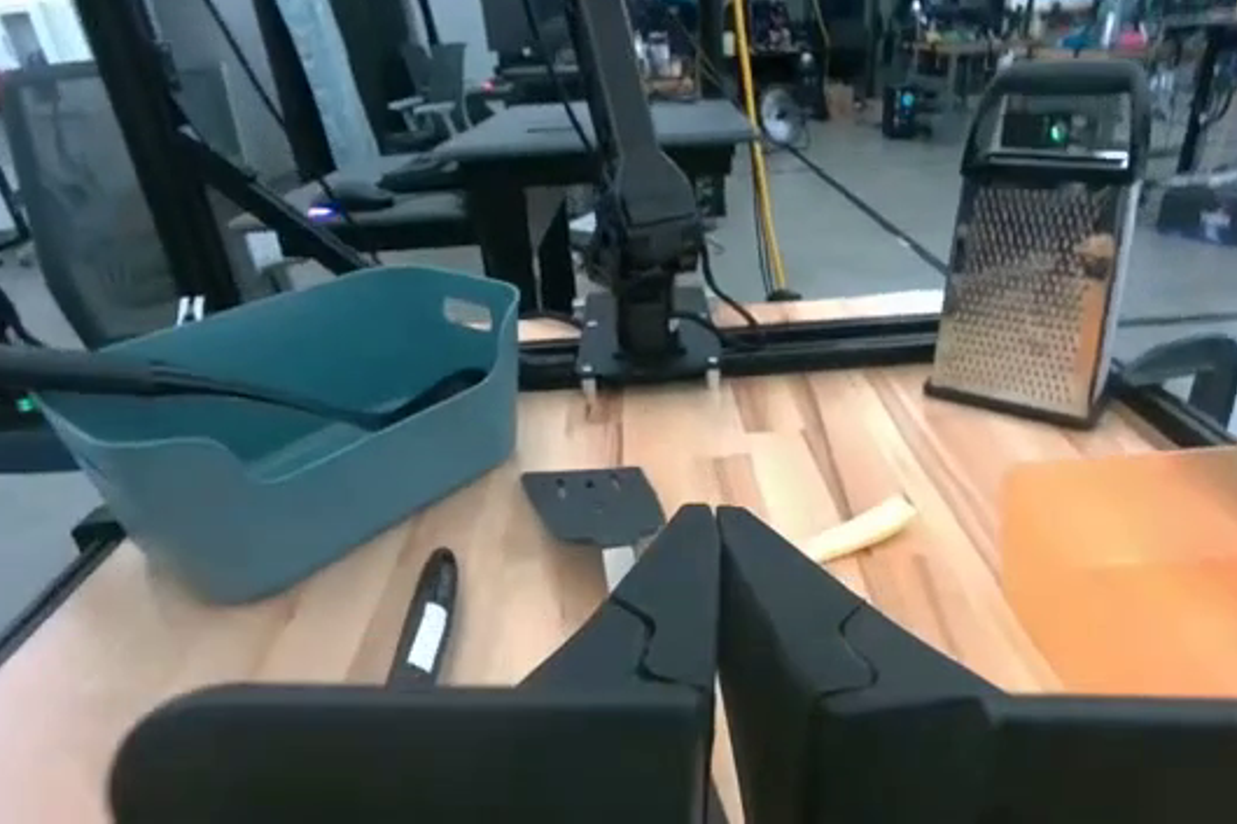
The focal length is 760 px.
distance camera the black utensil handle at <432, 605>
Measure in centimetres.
38.6 centimetres.

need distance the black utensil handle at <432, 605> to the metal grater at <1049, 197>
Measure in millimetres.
475 millimetres.

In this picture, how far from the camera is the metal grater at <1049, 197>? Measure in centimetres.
51.6 centimetres.

